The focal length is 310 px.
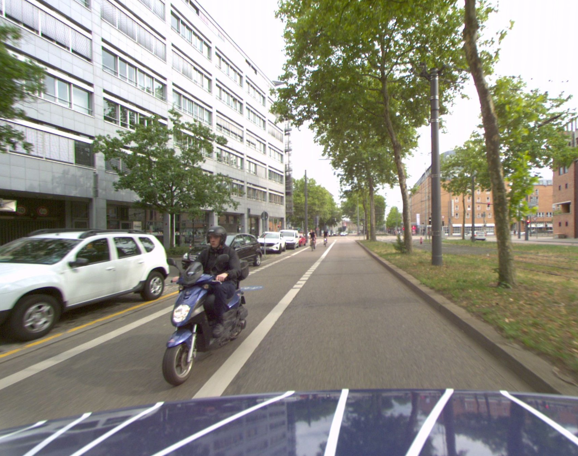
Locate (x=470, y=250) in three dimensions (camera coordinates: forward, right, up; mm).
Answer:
(21047, 13723, -1692)

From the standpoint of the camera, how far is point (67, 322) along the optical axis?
22.7ft

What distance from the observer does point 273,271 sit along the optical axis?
13.8 m

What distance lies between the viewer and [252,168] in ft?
132

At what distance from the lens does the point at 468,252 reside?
750 inches

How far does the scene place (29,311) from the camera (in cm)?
530

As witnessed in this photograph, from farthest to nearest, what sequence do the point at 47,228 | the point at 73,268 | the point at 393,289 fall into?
the point at 47,228, the point at 393,289, the point at 73,268

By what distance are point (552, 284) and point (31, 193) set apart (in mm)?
23393

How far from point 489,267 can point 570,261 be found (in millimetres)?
5694

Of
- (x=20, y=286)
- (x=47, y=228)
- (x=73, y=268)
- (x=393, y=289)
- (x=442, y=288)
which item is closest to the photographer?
(x=20, y=286)

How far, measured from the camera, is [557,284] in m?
7.05

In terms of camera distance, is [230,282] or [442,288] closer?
[230,282]

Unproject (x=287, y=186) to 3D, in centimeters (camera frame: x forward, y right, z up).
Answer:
(5154, 35, 669)

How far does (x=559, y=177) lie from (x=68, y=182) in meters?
67.3

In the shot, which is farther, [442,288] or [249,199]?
[249,199]

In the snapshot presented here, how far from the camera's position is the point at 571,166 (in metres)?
44.1

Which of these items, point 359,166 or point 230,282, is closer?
point 230,282

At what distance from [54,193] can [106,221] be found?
3.28m

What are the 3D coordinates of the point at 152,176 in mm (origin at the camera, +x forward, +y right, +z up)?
(19119, -7266, 2837)

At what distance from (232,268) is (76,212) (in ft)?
81.2

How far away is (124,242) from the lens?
750 centimetres

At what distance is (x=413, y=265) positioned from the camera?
1147 cm

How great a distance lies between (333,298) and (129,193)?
816 inches
